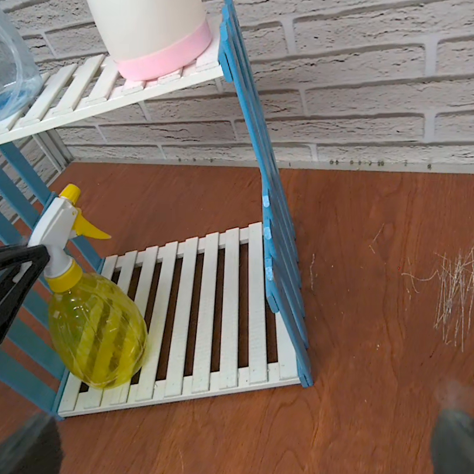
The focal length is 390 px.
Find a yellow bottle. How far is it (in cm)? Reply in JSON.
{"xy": [99, 332], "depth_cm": 40.2}
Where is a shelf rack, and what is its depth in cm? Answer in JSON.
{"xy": [83, 89], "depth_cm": 35.4}
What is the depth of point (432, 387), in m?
0.37
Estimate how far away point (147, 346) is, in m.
0.47
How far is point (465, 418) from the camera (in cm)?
8.9
